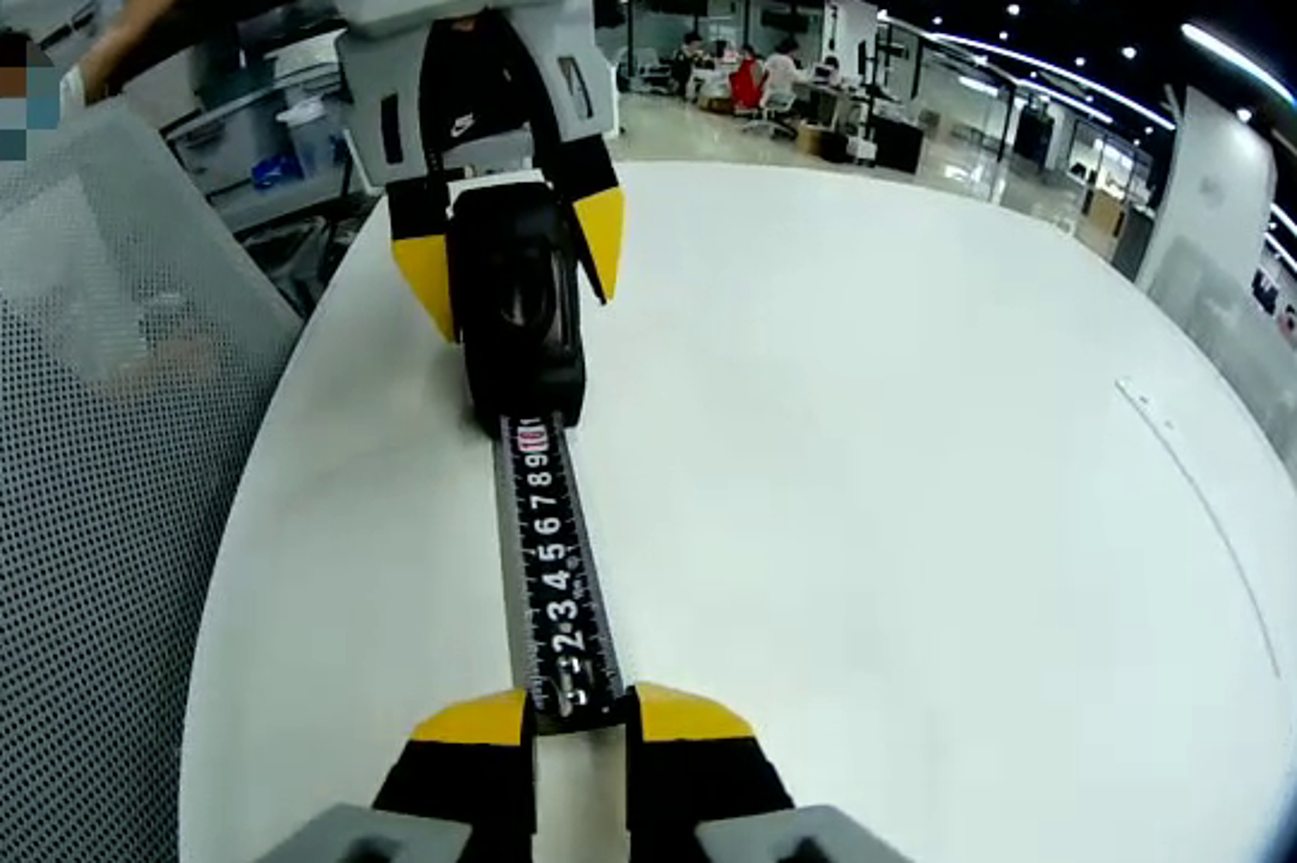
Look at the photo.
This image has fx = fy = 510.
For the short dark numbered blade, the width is 2.4cm.
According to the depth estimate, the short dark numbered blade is 11.5cm from the camera.
